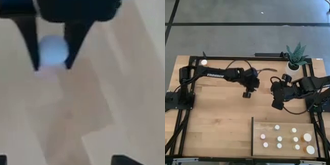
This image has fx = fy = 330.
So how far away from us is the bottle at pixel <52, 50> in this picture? It's 286 mm away.
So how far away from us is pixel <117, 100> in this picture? It's 415 mm away.
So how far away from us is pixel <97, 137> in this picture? It's 390 mm away.
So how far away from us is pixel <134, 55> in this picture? It's 443 mm away.
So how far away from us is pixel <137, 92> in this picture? It's 427 mm away.
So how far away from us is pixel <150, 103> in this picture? It's 429 mm away.
